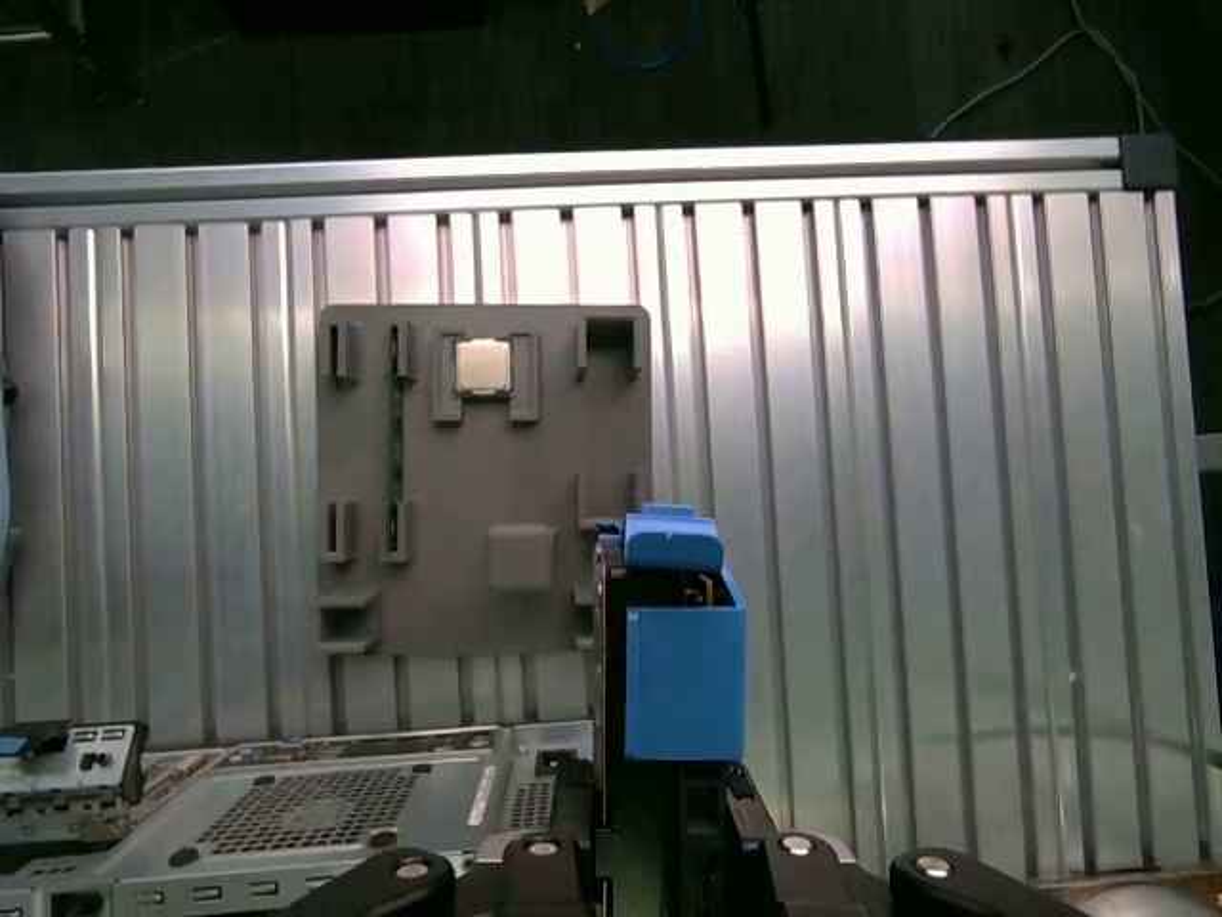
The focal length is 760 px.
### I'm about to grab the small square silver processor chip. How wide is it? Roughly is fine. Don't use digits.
thirty-two millimetres

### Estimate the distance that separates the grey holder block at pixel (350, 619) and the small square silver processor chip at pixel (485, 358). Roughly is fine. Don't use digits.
one hundred seventy-three millimetres

